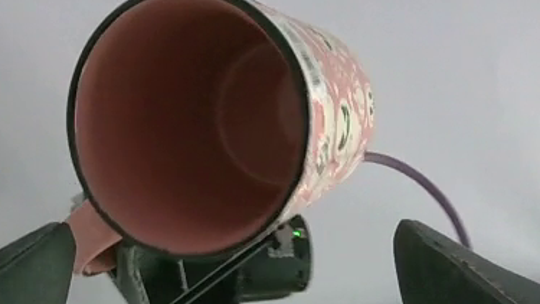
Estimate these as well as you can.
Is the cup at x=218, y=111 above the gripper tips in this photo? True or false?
True.
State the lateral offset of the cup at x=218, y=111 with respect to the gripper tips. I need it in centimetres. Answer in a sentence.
The lateral shift required before the jaws line up with the cup at x=218, y=111 is 0.6 centimeters left.
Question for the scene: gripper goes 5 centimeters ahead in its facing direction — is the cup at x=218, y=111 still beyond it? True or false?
True.
